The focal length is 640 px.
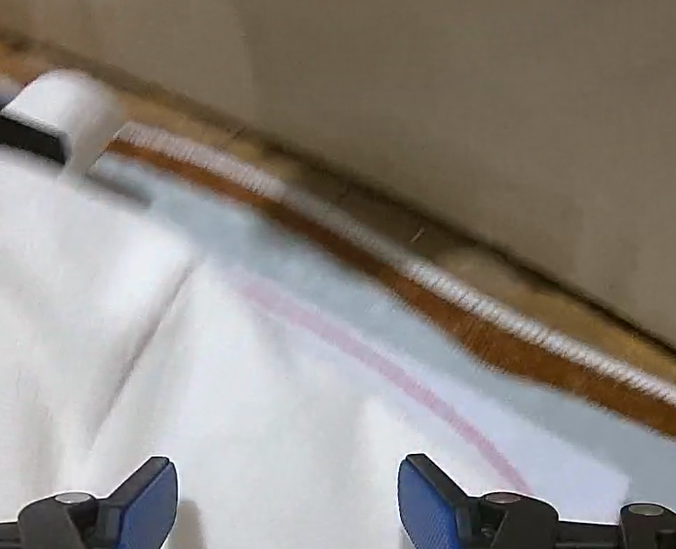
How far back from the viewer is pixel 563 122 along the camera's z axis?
21.5cm

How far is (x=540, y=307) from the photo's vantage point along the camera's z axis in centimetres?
24.2

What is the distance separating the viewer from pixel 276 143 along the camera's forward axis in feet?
0.975

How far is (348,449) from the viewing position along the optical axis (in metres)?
0.191

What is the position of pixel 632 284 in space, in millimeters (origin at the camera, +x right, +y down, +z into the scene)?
(115, 3, 233)

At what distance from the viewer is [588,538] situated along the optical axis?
0.278 feet

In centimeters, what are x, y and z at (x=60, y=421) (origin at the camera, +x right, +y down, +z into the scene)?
(-8.6, 4.5, 18.5)

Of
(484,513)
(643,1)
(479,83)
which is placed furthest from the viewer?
(479,83)

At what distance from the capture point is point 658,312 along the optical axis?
232 mm

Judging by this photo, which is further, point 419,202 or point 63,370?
point 419,202

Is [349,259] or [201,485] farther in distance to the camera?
[349,259]

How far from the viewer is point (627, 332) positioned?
24.0cm

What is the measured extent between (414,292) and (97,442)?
126 mm

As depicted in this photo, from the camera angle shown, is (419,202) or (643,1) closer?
(643,1)

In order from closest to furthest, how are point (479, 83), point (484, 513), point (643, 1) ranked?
point (484, 513) → point (643, 1) → point (479, 83)

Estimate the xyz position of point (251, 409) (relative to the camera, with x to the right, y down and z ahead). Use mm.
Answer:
(-27, 42, 197)

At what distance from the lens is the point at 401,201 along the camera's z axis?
275 millimetres

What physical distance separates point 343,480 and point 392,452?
19mm

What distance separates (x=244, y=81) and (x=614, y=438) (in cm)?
21.7

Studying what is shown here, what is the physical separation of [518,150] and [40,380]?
186 mm

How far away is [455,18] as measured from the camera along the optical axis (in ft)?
0.704

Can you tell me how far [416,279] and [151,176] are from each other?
0.404 feet

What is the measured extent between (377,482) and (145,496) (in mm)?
95
